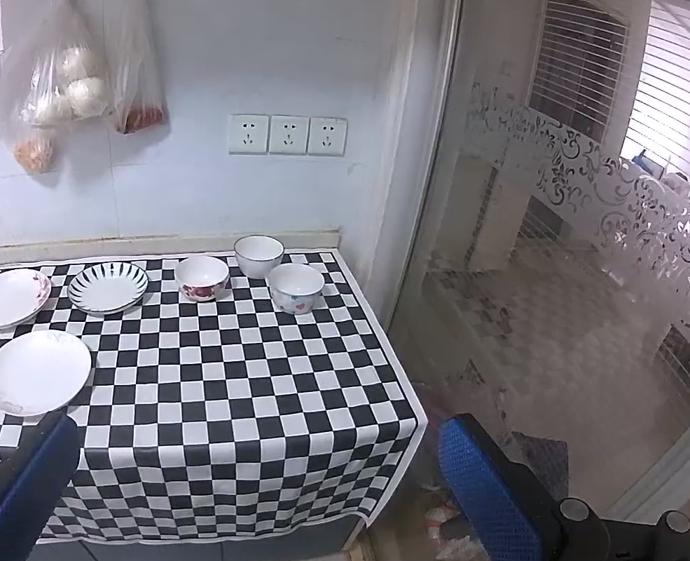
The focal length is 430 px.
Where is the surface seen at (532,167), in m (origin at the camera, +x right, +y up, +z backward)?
(0.313, 0.183, -0.649)

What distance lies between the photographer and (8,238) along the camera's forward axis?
0.85m

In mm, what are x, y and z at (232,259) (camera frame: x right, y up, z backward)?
(-280, 54, -1053)

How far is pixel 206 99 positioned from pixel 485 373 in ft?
2.69

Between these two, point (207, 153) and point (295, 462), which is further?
point (207, 153)

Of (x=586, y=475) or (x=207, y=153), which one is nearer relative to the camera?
(x=586, y=475)

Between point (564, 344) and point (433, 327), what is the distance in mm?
416

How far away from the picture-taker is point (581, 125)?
53.4cm

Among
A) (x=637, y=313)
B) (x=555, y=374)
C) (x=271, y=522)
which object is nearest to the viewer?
(x=637, y=313)

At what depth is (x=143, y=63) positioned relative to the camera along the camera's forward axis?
0.75 metres

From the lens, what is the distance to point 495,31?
65.9 centimetres

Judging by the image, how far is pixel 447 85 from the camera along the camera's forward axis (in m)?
0.83

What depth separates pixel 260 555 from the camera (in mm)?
1042

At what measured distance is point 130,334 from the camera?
0.79 meters

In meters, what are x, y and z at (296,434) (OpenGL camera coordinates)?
(-0.078, -0.262, -0.703)

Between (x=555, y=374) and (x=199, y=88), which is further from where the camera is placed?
(x=199, y=88)

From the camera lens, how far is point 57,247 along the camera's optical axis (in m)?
0.90

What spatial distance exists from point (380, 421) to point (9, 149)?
1.00 metres

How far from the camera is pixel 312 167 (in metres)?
1.04

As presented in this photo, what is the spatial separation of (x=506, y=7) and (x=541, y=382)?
634mm

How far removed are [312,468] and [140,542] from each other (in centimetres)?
46.1

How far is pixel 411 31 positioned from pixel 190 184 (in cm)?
61.6

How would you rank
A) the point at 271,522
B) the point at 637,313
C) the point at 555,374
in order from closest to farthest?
the point at 637,313 → the point at 555,374 → the point at 271,522
